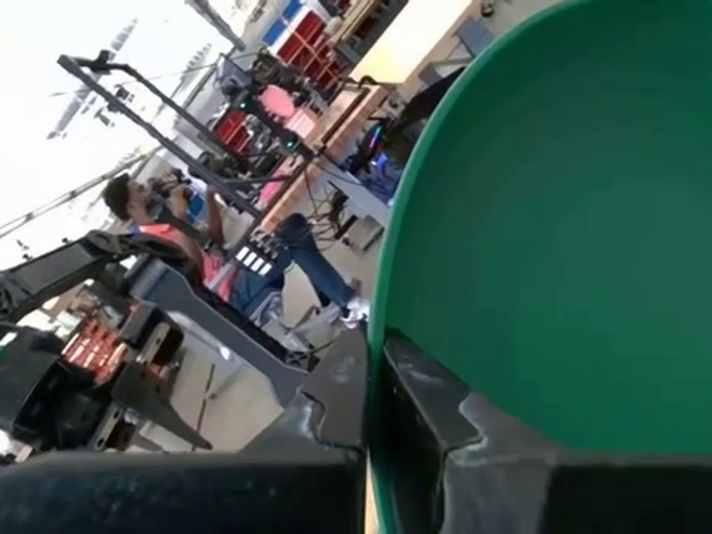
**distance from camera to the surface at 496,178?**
About 151 mm

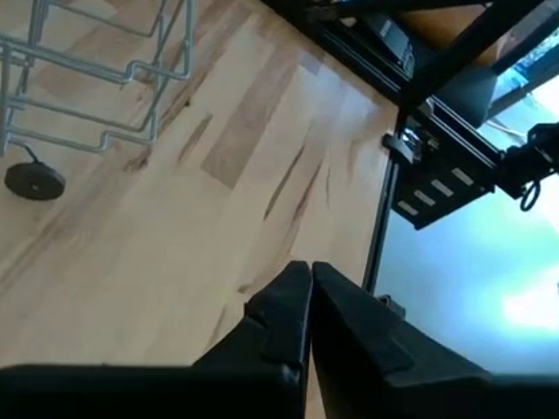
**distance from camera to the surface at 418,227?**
About 891 mm

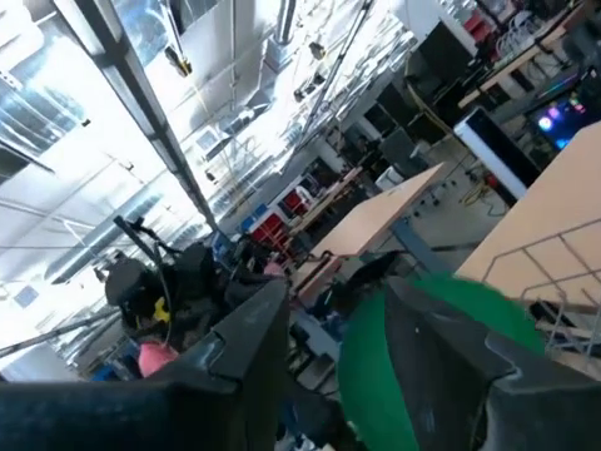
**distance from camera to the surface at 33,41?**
About 2064 mm

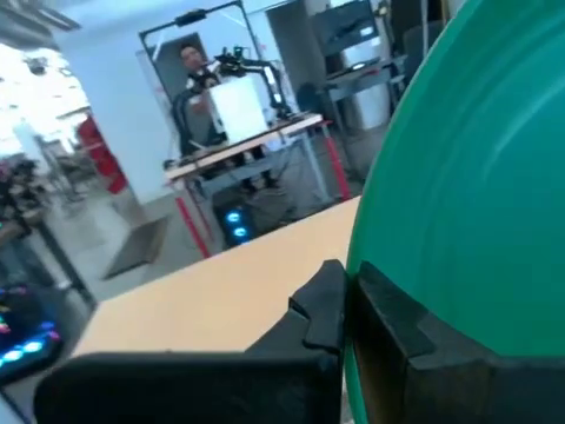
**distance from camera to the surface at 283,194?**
About 3389 mm

